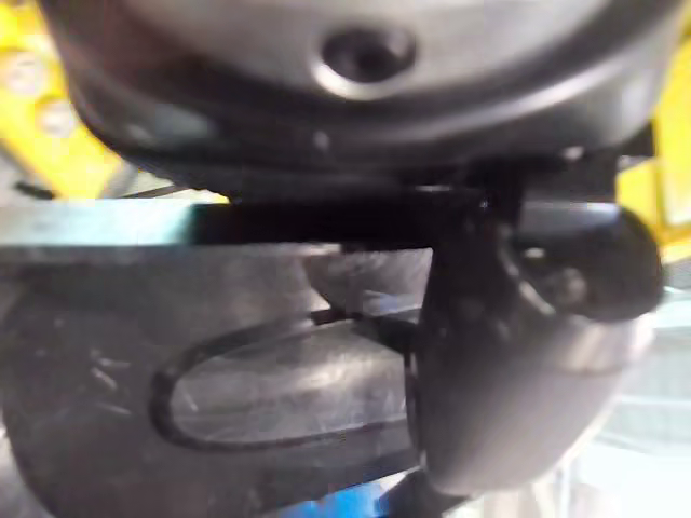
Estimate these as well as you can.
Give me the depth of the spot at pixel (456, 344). ~6.2 centimetres
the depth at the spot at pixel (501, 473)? ~7.1 centimetres
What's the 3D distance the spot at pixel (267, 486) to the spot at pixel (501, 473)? ~7.4 centimetres
